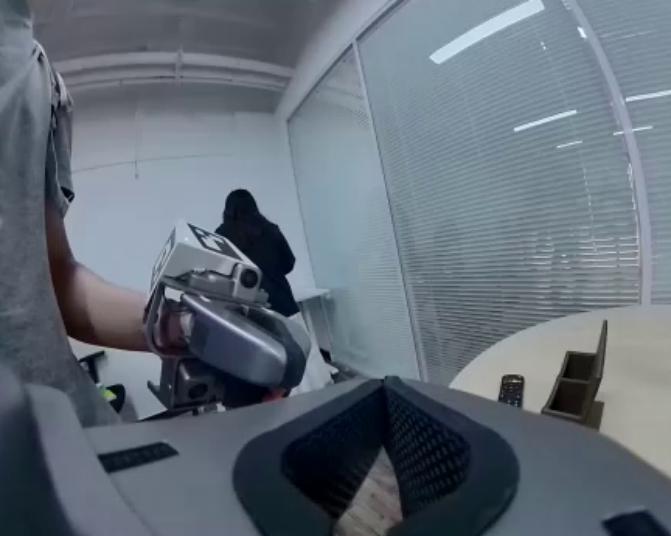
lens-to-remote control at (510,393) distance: 0.33 meters
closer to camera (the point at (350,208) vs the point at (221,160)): The point at (350,208)
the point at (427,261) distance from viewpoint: 1.11 meters
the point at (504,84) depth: 0.60 meters
